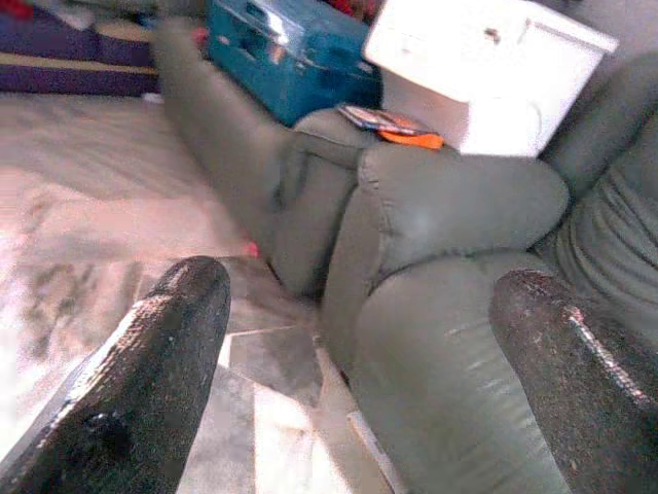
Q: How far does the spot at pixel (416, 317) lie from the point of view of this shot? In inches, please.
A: 28.0 inches
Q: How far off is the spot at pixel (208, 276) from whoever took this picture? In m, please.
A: 0.089 meters
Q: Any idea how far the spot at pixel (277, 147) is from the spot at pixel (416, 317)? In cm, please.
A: 55.6 centimeters
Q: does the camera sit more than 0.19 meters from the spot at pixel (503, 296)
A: no
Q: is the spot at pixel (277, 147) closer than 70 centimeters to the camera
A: no
